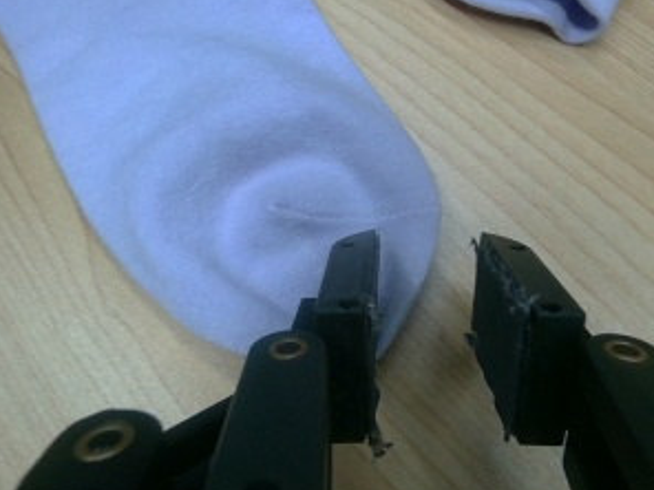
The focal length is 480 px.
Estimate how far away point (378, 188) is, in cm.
10.4
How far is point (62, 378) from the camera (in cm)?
10.4
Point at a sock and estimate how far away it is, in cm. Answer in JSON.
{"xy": [237, 155], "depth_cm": 10.3}
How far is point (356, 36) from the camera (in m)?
0.142
